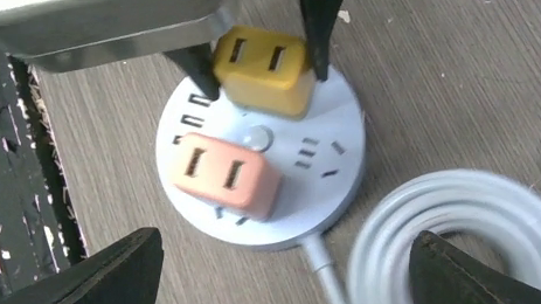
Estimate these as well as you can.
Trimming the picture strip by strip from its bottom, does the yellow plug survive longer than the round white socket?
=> yes
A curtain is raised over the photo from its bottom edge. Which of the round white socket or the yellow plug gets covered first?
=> the round white socket
